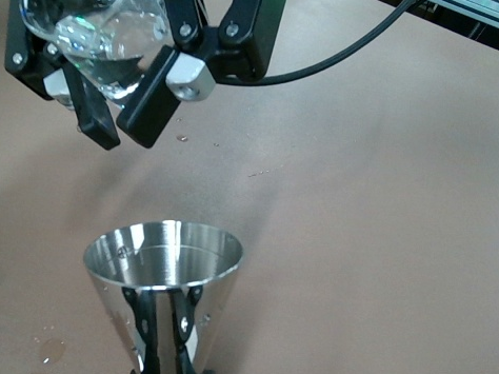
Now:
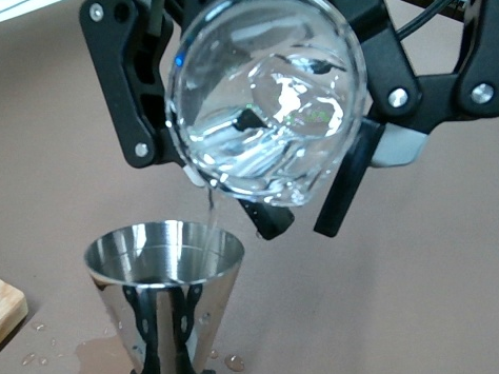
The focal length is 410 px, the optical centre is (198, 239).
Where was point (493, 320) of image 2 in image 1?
[450, 310]
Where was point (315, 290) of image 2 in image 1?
[274, 281]
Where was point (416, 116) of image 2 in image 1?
moved
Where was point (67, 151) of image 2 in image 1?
[21, 138]
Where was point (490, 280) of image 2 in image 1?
[448, 271]
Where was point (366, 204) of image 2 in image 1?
[330, 196]
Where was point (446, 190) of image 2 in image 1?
[409, 182]
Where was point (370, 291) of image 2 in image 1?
[330, 282]
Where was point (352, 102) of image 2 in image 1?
moved
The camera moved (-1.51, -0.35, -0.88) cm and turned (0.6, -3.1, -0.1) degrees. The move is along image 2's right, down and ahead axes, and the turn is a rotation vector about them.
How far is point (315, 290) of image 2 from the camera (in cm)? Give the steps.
Match in image 1: (274, 281)
Lens distortion: small
Corrected for the turn = (274, 281) rotated by (-0.6, 3.1, 0.1) degrees = (297, 286)
Shift in x = 297 - 315 = -18 px
Pixels from centre = 297 - 198 = 99 px
Depth = (focal length × move right - pixels from centre × move ahead) / shift = (410 × (-1.51) - 99 × (-0.88)) / (-18) = (-619.1 - (-87.12)) / (-18) = -531.98 / (-18) = 29.6 cm
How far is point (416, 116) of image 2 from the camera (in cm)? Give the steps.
Match in image 1: it moved, so can't triangulate
Depth by eye ≈ 13.5 cm
